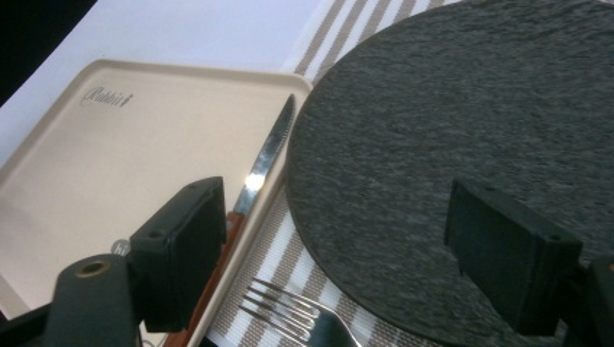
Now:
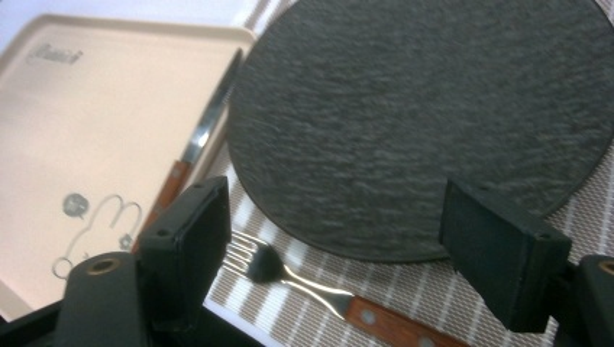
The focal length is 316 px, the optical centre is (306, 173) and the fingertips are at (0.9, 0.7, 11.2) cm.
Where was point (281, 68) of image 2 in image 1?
[340, 118]
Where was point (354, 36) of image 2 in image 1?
[416, 85]
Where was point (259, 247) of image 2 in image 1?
[322, 314]
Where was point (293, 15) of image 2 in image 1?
[350, 62]
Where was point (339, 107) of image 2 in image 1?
[405, 161]
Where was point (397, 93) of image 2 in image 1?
[470, 147]
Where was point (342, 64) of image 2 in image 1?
[405, 114]
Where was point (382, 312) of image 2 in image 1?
out of view
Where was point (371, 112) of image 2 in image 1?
[442, 167]
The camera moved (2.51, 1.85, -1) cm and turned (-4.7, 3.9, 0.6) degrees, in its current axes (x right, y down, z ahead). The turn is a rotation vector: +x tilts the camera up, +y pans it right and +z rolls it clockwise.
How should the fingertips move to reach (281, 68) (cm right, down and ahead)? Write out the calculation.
Match in image 1: (340, 118)
Lens distortion: small
Without the rotation = (340, 118) rotated by (4.7, -3.9, -0.6) degrees = (318, 91)
Shift in x = 318 - 281 = 37 px
Pixels from centre = 318 - 306 = 12 px
Depth = (focal length * move right - pixels from centre * move ahead) / shift = (316 * 2.51 - 12 * (-1)) / 37 = (793.16 - (-12)) / 37 = 805.16 / 37 = 21.8 cm
Right of the camera = (x - centre x) * depth / focal length = (281 - 306) * 21.8 / 316 = -1.7 cm
Down from the camera = (y - centre y) * depth / focal length = (68 - 173) * 21.8 / 316 = -7.2 cm
From the fingertips = (right, down, depth) - fingertips = (-1.7, -7.2, 21.8) - (0.9, 0.7, 11.2) = (-2.6, -7.9, 10.6) cm
Is that point where the fingertips would close? no
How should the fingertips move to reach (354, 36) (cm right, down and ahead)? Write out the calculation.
Match in image 1: (416, 85)
Lens distortion: small
Without the rotation = (416, 85) rotated by (4.7, -3.9, -0.6) degrees = (394, 57)
Shift in x = 394 - 354 = 40 px
Pixels from centre = 394 - 306 = 88 px
Depth = (focal length * move right - pixels from centre * move ahead) / shift = (316 * 2.51 - 88 * (-1)) / 40 = (793.16 - (-88)) / 40 = 881.16 / 40 = 22.0 cm
Right of the camera = (x - centre x) * depth / focal length = (354 - 306) * 22.0 / 316 = 3.3 cm
Down from the camera = (y - centre y) * depth / focal length = (36 - 173) * 22.0 / 316 = -9.5 cm
From the fingertips = (right, down, depth) - fingertips = (3.3, -9.5, 22.0) - (0.9, 0.7, 11.2) = (2.4, -10.2, 10.8) cm
Is that point where the fingertips would close? no
